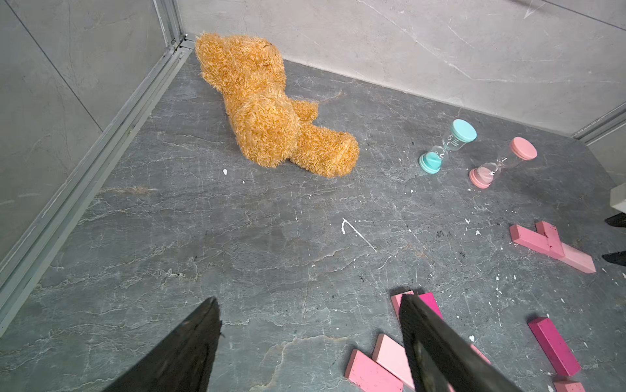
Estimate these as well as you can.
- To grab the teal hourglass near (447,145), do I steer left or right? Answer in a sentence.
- The teal hourglass near (447,145) lies to the gripper's right.
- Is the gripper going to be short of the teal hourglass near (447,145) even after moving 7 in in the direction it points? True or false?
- true
